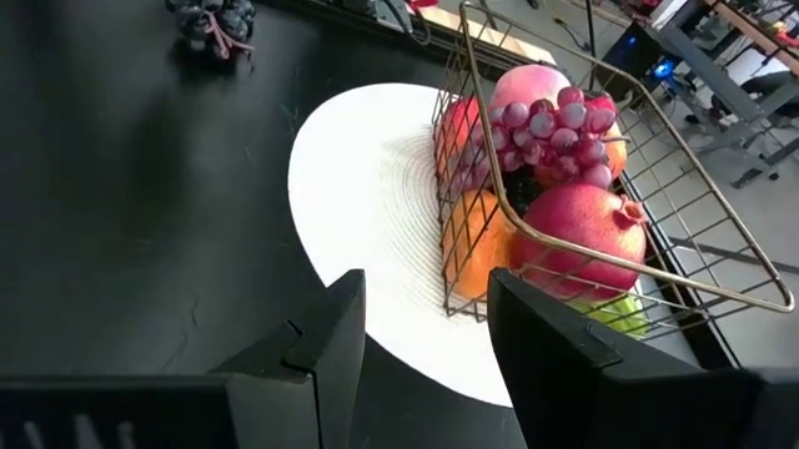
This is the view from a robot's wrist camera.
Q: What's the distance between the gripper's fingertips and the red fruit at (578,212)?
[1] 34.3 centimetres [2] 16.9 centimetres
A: [2] 16.9 centimetres
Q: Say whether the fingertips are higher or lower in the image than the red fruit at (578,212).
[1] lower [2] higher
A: [1] lower
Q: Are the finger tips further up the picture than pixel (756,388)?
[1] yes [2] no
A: [1] yes
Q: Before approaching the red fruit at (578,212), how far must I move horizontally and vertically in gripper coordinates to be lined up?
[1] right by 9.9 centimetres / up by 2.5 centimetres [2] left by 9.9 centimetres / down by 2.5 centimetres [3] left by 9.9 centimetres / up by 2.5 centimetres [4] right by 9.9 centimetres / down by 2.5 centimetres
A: [4] right by 9.9 centimetres / down by 2.5 centimetres
